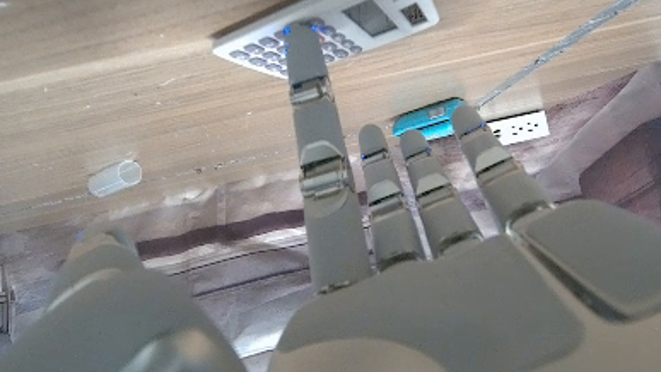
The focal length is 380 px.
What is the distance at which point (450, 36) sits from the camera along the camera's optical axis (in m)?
0.210

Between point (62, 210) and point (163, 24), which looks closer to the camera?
point (163, 24)

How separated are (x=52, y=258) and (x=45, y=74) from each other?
2.685 feet

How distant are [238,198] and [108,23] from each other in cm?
66.7

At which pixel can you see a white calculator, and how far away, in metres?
(339, 17), 0.149 metres

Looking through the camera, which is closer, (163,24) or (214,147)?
(163,24)

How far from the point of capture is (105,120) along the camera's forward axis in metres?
0.244

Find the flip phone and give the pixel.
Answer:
(424, 122)

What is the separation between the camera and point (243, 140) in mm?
388

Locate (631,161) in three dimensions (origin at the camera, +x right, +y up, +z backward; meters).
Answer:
(0.576, 0.044, -0.681)

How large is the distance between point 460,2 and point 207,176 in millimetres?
526

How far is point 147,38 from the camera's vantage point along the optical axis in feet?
0.499

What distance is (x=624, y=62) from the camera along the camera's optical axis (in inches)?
15.22

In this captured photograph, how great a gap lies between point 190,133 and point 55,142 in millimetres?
85

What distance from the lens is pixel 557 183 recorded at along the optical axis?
0.740 metres

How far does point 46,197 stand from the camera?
0.491m

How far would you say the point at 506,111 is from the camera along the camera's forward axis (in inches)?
23.75

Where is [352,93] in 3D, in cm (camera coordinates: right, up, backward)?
(1.8, 6.6, -28.8)

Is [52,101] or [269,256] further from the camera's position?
[269,256]
